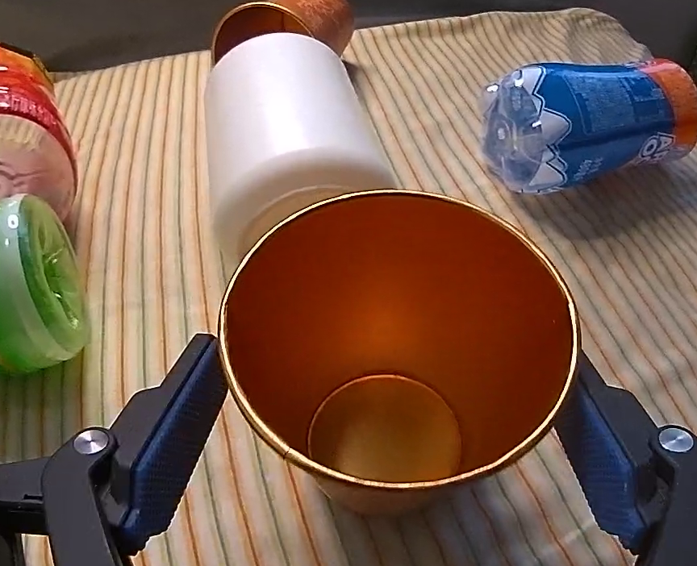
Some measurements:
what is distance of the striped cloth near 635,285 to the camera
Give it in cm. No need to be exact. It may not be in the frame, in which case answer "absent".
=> Close to 20cm.
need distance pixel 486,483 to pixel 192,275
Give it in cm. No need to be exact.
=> Around 14cm, point to point.
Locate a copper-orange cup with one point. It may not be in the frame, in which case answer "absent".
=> 393,358
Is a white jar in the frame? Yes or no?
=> yes
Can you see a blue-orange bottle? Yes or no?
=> yes
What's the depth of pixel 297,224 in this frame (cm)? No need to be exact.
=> Looks like 11cm.
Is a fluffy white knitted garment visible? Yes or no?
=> no
